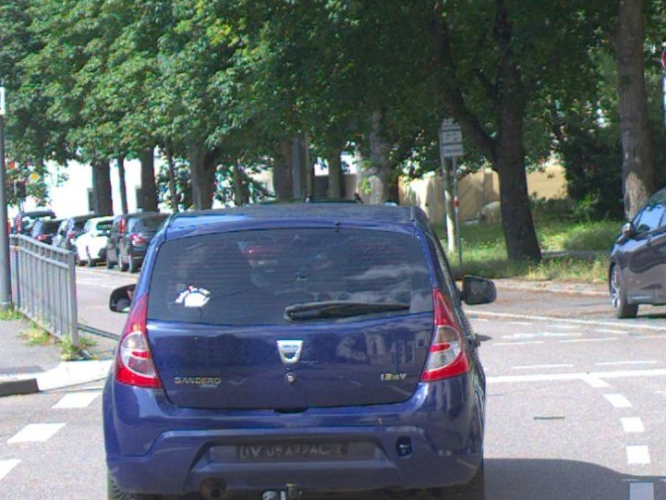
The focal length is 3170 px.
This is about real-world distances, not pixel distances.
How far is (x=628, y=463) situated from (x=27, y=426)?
5270 millimetres

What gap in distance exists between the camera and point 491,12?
162 ft

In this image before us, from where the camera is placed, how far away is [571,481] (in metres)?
16.6

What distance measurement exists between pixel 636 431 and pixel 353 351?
6.31 metres

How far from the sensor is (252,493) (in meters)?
13.6

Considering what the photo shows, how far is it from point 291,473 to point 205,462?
1.23ft

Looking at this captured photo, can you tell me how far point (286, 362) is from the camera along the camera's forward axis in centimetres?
1349

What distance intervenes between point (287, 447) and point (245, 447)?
0.63 feet

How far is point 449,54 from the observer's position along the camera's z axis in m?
56.7

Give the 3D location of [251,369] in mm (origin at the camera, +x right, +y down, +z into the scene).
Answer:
(-349, 505, 13517)

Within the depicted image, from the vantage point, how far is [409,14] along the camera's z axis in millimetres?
55912

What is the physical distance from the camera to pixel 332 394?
13.5m

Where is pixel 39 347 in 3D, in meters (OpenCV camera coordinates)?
(-2.82, 0.93, 30.40)

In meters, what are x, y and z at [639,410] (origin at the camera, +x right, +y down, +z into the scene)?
(2.01, 1.05, 20.81)

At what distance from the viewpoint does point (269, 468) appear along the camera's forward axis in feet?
44.4

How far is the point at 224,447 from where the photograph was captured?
13490mm
